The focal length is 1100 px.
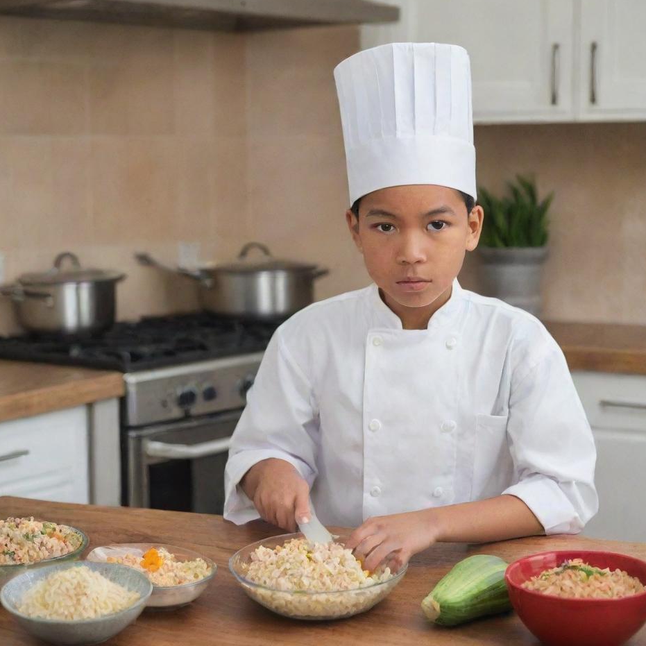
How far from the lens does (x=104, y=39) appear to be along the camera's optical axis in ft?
10.6

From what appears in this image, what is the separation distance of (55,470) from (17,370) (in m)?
0.30

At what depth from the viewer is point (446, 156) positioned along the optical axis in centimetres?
152

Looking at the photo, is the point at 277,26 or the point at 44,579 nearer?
the point at 44,579

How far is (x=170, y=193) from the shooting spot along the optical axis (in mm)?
3454

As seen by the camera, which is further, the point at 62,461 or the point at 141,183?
the point at 141,183

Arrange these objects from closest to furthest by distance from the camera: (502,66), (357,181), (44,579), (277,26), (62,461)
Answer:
(44,579) → (357,181) → (62,461) → (502,66) → (277,26)

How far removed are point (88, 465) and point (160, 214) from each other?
1.13m

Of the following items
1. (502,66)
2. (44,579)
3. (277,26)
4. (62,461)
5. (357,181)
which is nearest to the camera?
(44,579)

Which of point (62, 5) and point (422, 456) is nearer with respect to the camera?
point (422, 456)

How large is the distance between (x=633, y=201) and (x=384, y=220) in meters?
1.83

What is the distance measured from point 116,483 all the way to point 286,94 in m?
1.58

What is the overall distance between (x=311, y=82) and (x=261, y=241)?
0.55 m

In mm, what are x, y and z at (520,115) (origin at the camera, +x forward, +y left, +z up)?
(2904, -518, 546)

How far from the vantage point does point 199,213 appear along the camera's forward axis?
11.7 feet

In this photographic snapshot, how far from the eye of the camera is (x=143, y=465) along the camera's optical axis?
8.39ft

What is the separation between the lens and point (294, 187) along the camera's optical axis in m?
3.62

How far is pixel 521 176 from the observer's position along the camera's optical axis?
323 cm

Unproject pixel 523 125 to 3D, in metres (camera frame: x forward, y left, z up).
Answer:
(3.22, -0.59, 0.58)

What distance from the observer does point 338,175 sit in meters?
3.50

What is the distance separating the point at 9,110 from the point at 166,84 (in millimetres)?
603

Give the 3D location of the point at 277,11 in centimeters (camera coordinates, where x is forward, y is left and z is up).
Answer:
(290, 12, 82)

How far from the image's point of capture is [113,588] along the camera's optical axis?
111cm
